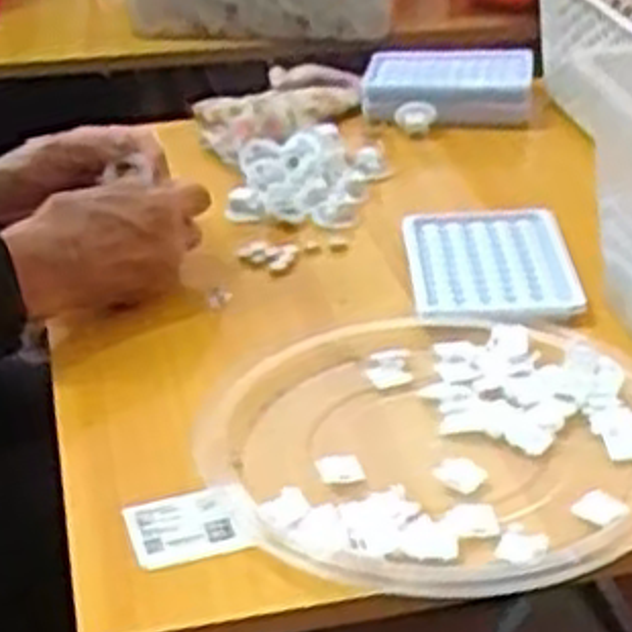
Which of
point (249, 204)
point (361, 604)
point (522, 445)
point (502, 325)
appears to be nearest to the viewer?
point (361, 604)

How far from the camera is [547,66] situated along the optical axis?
3.712 feet

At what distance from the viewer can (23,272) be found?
73.7cm

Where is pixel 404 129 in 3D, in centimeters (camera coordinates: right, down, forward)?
(6.9, -14.5, 104.2)

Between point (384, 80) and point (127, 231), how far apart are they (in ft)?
1.281

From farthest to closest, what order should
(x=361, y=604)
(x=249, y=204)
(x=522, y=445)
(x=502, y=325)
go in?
1. (x=249, y=204)
2. (x=502, y=325)
3. (x=522, y=445)
4. (x=361, y=604)

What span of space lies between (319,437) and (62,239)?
7.67 inches

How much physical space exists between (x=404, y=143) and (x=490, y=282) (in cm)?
17.1

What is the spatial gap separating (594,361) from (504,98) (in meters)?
0.420

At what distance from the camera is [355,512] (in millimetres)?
602

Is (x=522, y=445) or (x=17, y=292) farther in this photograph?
(x=17, y=292)

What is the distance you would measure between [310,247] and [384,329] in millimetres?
136

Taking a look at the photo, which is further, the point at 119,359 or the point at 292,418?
the point at 119,359

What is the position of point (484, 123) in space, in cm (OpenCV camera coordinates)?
(13.4, -15.3, 106.4)

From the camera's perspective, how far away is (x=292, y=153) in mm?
958

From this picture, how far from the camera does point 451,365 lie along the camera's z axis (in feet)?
2.373

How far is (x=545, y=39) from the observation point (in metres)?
1.122

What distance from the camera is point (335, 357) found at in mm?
731

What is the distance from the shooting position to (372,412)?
68.2cm

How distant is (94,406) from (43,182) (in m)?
0.168

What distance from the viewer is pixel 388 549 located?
0.580 m

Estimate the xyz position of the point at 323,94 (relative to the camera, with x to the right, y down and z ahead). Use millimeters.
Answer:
(6, -181, 1097)

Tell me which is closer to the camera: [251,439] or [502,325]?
[251,439]
